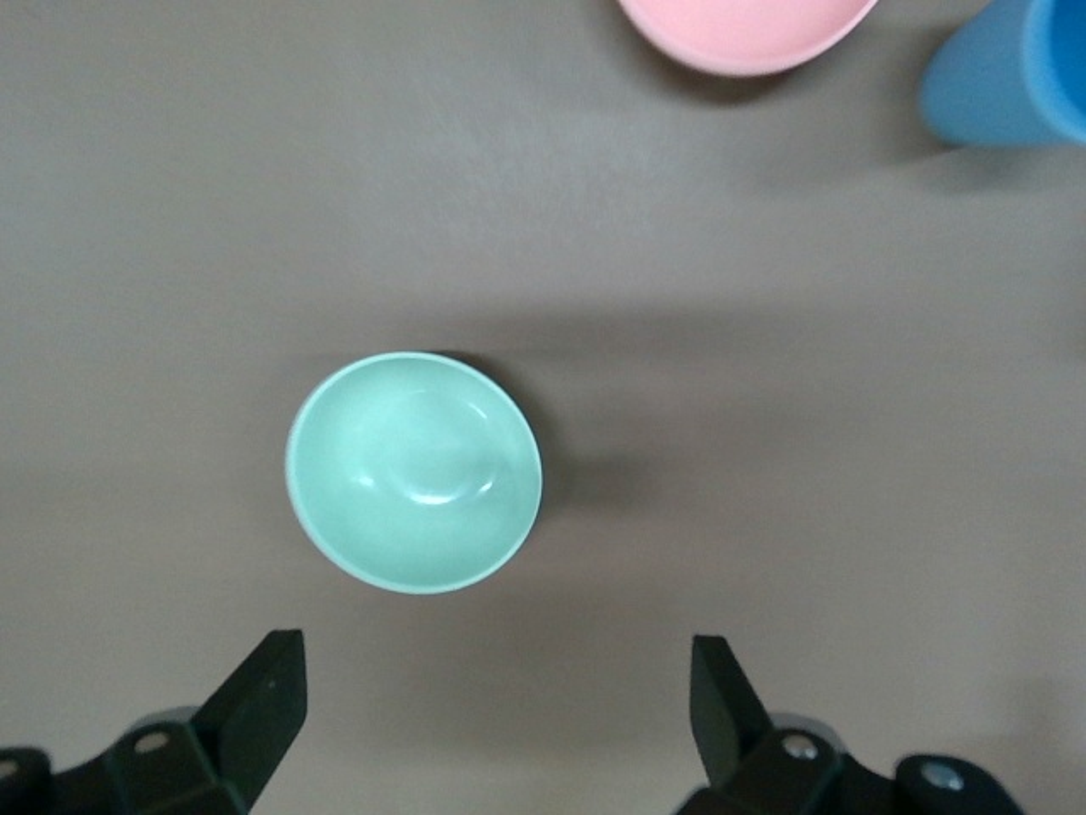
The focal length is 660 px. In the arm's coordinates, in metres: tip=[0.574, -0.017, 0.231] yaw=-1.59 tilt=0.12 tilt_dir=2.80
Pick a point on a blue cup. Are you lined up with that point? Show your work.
Blue cup: at (1005, 84)
Spot straight below the gripper: (540, 418)
Gap right in the image ≈ 0.194 m
Gap up in the image ≈ 0.161 m
Image right, in the arm's axes = (cos(yaw), sin(yaw)) = (cos(-1.59), sin(-1.59)) = (-0.019, -1.000)
Image up, in the arm's axes = (-sin(yaw), cos(yaw)) = (1.000, -0.019)
Move = gap right · image right + gap up · image up = 0.194 · (-0.019, -1.000) + 0.161 · (1.000, -0.019) = (0.157, -0.197) m
Target = tip + move = (0.574, -0.017) + (0.157, -0.197) = (0.731, -0.214) m
Distance to move = √(0.157² + (-0.197)²) = 0.252 m
Lined up (within 0.02 m)? 0.252 ≥ 0.02, so no
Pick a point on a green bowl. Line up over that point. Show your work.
Green bowl: at (413, 457)
Spot straight below the gripper: (540, 418)
Gap right in the image ≈ -0.077 m
Gap up in the image ≈ -0.022 m
Image right, in the arm's axes = (cos(yaw), sin(yaw)) = (cos(-1.59), sin(-1.59)) = (-0.019, -1.000)
Image up, in the arm's axes = (-sin(yaw), cos(yaw)) = (1.000, -0.019)
Move = gap right · image right + gap up · image up = -0.077 · (-0.019, -1.000) + (-0.022) · (1.000, -0.019) = (-0.021, 0.077) m
Target = tip + move = (0.574, -0.017) + (-0.021, 0.077) = (0.553, 0.060) m
Distance to move = √((-0.021)² + 0.077²) = 0.080 m
Already lined up (within 0.02 m)? 0.080 ≥ 0.02, so no
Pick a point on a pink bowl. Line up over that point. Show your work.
Pink bowl: at (737, 38)
Spot straight below the gripper: (540, 418)
Gap right in the image ≈ 0.098 m
Gap up in the image ≈ 0.196 m
Image right, in the arm's axes = (cos(yaw), sin(yaw)) = (cos(-1.59), sin(-1.59)) = (-0.019, -1.000)
Image up, in the arm's axes = (-sin(yaw), cos(yaw)) = (1.000, -0.019)
Move = gap right · image right + gap up · image up = 0.098 · (-0.019, -1.000) + 0.196 · (1.000, -0.019) = (0.194, -0.102) m
Target = tip + move = (0.574, -0.017) + (0.194, -0.102) = (0.768, -0.119) m
Distance to move = √(0.194² + (-0.102)²) = 0.219 m
Already lined up (within 0.02 m)? 0.219 ≥ 0.02, so no
